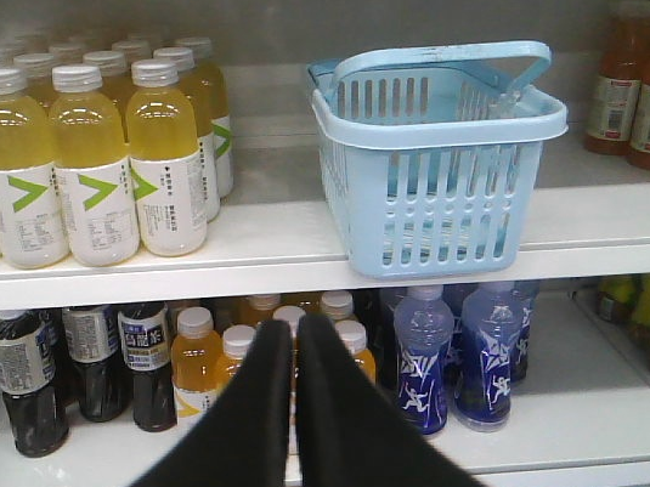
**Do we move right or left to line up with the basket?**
Right.

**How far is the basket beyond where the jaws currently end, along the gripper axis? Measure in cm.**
34.0 cm.

